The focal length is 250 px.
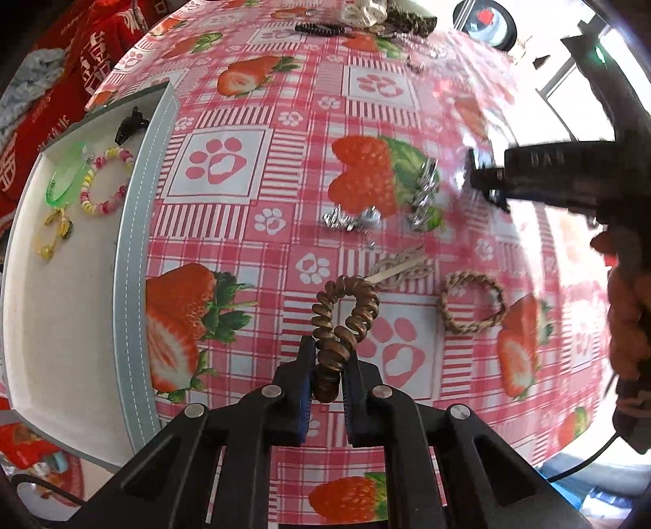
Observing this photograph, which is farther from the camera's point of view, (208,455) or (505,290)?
(505,290)

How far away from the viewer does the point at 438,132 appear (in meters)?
0.189

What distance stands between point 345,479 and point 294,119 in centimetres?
26.4

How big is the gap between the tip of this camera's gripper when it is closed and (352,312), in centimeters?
3.2

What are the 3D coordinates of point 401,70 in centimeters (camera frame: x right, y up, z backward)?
(8.7, 24.5, -21.1)

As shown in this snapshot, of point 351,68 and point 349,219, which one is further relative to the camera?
point 351,68

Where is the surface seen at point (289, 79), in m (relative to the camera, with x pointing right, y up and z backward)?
(-0.038, 0.191, -0.185)

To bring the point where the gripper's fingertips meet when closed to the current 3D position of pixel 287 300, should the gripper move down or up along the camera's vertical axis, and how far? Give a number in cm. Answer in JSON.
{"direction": "up", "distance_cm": 2.2}

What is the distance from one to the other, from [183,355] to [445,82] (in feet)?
1.267

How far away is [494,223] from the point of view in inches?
6.83

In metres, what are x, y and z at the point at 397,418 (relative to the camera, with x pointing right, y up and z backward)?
(0.020, -0.042, -0.064)

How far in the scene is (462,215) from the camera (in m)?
0.170

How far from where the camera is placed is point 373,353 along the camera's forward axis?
143 millimetres

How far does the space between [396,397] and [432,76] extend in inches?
13.40

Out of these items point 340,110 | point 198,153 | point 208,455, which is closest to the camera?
point 208,455

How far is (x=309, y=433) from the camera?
0.129 m

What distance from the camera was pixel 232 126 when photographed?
0.166 meters

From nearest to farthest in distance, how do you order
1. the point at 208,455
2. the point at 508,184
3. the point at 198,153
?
the point at 208,455 → the point at 508,184 → the point at 198,153

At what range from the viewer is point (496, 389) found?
14.4 centimetres

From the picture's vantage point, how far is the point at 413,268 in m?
0.155

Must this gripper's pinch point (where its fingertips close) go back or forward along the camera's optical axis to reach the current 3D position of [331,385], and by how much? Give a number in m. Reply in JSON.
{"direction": "back", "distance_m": 0.033}

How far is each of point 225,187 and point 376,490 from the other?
9.09 inches

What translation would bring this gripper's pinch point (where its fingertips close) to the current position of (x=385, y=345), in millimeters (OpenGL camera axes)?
(35, -6, -14)

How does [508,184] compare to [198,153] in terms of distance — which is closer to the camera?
[508,184]

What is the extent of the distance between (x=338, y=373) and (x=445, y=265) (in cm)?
11.0

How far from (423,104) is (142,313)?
0.986ft

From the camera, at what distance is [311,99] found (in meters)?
0.180
